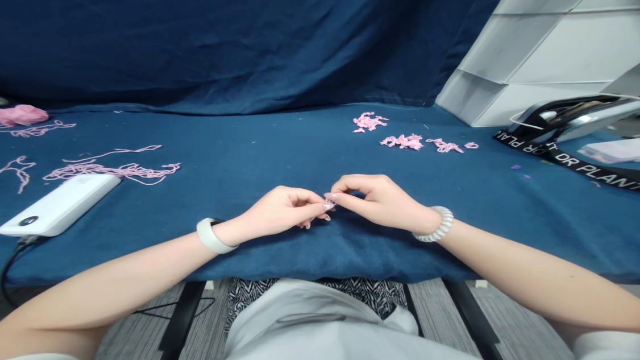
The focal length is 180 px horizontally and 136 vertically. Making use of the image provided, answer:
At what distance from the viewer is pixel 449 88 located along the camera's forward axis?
61.0cm

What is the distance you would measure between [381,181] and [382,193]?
0.64 inches

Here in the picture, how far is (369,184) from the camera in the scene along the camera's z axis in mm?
201

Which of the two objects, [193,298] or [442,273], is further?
[193,298]

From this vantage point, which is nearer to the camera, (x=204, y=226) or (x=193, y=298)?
(x=204, y=226)

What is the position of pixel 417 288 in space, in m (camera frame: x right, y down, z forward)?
(0.449, 0.667, 0.816)

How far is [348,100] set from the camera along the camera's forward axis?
673 mm

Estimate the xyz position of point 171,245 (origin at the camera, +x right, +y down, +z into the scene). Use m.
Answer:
(-0.159, 0.093, 0.176)

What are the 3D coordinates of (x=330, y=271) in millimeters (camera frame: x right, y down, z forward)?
(13, 151, 213)

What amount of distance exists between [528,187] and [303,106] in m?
0.64

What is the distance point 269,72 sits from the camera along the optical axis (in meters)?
0.52

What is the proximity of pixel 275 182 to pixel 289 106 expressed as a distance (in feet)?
1.40

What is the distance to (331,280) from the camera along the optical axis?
362 millimetres

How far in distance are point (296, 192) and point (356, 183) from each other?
0.245 feet

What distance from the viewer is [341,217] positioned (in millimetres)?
274

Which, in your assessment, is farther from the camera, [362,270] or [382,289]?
[382,289]

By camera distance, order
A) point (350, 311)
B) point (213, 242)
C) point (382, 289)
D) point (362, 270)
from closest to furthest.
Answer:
point (213, 242), point (362, 270), point (350, 311), point (382, 289)

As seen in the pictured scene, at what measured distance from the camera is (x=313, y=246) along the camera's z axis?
23.7cm

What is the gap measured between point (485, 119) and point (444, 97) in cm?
19.5

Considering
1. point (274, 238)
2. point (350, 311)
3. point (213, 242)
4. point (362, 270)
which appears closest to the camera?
point (213, 242)

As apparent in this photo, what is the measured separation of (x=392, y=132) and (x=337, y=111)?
0.755 feet

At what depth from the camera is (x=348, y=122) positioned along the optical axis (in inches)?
21.79

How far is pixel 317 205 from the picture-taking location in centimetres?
21.9
